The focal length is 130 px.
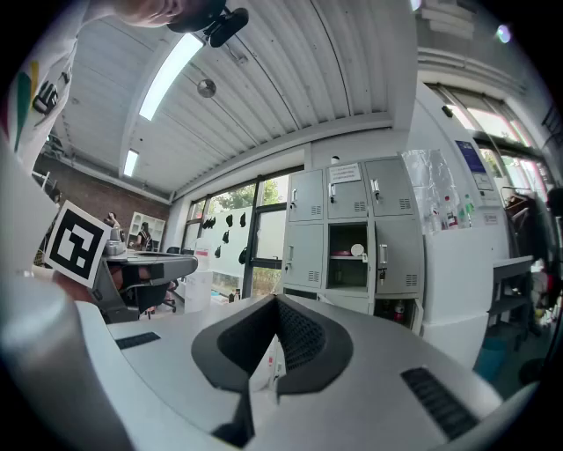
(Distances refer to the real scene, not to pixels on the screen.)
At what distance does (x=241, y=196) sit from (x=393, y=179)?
239.8cm

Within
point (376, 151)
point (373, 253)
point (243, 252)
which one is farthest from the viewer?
point (243, 252)

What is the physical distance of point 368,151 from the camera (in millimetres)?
1239

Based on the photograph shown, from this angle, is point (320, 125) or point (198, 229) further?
point (198, 229)

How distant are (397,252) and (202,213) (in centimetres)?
358.2

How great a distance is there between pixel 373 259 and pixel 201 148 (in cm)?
280.6

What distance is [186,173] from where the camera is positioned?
276.1 cm

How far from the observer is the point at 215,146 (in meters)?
2.02

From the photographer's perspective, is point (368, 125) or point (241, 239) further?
point (241, 239)

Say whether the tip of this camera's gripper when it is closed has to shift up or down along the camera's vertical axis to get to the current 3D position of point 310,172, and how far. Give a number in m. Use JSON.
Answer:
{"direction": "up", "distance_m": 0.488}

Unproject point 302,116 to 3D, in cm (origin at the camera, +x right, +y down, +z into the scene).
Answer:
(34.0, -145.9, 147.8)

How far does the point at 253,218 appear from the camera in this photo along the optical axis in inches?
83.34

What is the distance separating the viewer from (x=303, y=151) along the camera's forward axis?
172.4 cm

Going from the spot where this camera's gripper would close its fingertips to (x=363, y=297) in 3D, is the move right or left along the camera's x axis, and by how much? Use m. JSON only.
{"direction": "right", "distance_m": 0.498}

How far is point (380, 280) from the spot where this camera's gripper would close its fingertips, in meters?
0.80

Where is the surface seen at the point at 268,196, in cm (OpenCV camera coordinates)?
(-13.6, -48.9, 222.6)

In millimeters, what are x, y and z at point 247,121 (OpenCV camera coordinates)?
(-409, -1462, 1581)

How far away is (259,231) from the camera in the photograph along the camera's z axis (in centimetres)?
208.2

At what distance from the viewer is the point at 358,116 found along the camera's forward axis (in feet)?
4.17

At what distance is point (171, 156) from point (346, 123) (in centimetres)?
312.3

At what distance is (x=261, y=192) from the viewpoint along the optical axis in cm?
229.4

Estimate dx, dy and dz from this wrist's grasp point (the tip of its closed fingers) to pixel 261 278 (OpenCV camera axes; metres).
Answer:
(-0.212, 0.720, 1.757)

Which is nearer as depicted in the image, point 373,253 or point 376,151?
point 373,253

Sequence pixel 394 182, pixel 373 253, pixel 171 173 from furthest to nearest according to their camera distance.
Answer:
pixel 171 173
pixel 394 182
pixel 373 253

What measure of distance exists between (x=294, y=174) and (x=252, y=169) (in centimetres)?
136.8

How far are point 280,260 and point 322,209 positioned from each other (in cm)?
103.2

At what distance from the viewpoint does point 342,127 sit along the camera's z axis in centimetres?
135.7
